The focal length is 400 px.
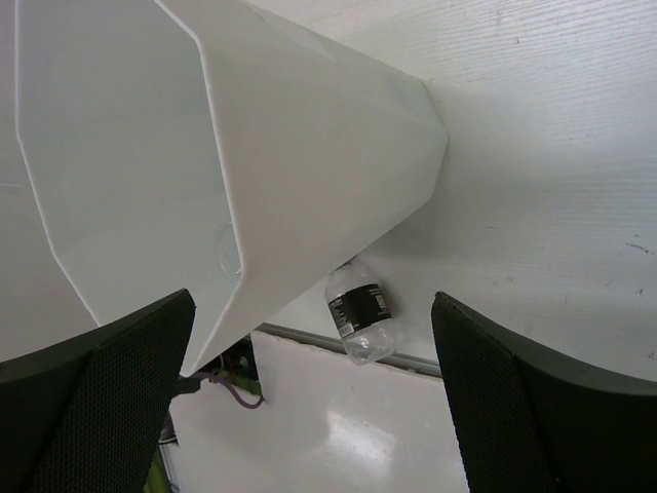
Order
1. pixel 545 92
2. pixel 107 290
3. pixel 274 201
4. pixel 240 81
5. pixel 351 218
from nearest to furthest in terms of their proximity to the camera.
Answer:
pixel 240 81 < pixel 274 201 < pixel 351 218 < pixel 107 290 < pixel 545 92

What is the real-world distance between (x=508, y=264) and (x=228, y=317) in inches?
11.20

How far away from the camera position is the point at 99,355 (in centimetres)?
8.8

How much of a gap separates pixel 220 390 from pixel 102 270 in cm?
50.6

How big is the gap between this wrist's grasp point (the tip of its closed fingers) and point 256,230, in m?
0.043

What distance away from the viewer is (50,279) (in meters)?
0.792

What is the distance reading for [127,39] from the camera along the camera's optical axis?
0.240m

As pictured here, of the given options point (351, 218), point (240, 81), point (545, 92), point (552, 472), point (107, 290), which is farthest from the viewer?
point (545, 92)

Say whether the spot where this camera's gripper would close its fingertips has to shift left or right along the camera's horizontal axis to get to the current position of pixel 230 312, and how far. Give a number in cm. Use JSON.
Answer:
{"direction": "left", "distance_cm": 4.1}

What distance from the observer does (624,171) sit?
305 millimetres

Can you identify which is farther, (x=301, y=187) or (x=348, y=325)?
(x=348, y=325)

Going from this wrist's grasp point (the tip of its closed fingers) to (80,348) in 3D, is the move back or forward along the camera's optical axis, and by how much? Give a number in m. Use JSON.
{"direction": "back", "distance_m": 0.060}

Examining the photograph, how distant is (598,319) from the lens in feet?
1.124

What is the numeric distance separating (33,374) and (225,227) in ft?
0.967

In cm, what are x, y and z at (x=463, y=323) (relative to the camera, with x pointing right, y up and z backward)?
(3.8, -2.0, -11.4)

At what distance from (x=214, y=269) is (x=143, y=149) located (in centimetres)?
11.1

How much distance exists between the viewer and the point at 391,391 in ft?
1.641

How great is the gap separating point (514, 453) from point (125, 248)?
1.015 ft

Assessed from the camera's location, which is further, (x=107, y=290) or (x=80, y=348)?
(x=107, y=290)

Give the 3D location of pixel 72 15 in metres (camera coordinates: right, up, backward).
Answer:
(-0.140, 0.130, -0.218)

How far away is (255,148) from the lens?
0.538 ft

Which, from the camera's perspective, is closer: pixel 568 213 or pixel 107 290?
pixel 107 290

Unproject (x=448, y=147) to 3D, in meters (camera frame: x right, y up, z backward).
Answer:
(0.114, 0.100, -0.382)

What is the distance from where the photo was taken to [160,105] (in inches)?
11.82

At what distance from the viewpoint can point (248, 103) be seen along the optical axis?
158 millimetres

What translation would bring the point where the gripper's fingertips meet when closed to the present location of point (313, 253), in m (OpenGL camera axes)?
(-0.002, 0.016, -0.075)

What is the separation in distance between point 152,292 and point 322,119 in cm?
19.9
